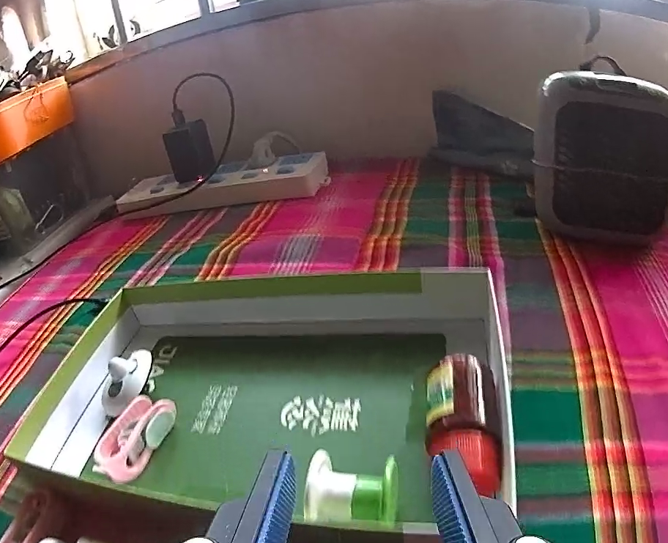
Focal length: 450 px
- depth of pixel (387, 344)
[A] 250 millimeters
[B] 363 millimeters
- A
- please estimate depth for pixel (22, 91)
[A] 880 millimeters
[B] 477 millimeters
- B
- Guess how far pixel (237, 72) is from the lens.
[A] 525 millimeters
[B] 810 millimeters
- A
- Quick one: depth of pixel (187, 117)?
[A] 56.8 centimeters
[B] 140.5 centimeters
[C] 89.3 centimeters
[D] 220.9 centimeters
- A
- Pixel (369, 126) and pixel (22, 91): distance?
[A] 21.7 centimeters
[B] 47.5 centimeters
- B
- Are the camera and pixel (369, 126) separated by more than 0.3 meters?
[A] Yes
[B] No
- A
